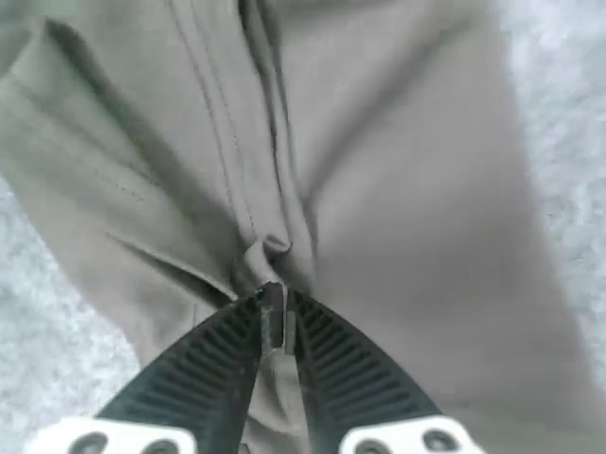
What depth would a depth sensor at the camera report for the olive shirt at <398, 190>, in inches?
The depth is 5.2 in.
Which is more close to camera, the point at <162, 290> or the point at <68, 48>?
The point at <68, 48>, by the look of it.
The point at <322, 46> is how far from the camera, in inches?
Looks like 4.6 in.
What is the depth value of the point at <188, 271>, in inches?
5.6 in.
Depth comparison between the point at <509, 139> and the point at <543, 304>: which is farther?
The point at <543, 304> is more distant.
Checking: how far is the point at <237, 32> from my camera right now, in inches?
That's 4.6 in.
